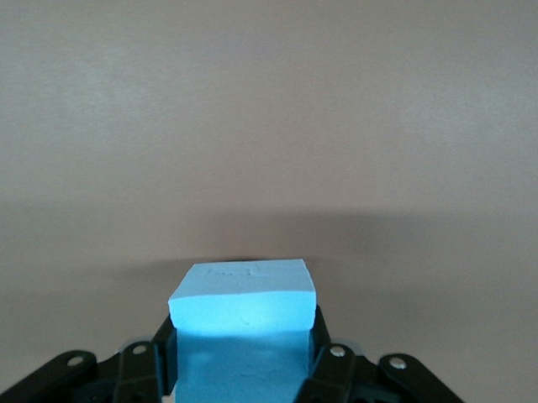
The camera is 21 cm above the table.
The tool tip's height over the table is 5 cm.
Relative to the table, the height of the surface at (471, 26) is 0 cm.
